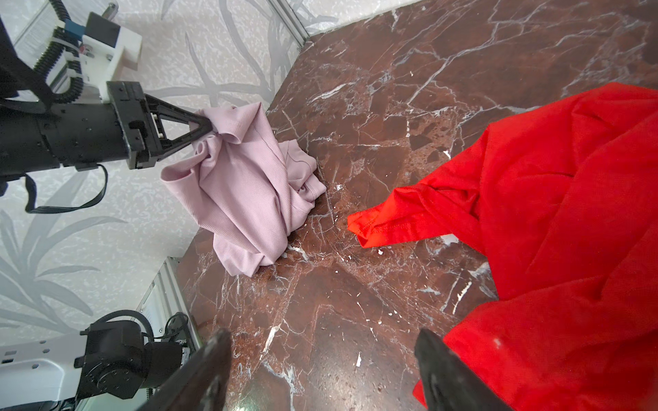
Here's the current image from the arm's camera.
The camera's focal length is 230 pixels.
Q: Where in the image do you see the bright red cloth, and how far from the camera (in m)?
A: (552, 213), 0.186 m
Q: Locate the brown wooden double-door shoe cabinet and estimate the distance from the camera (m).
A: can't see any brown wooden double-door shoe cabinet
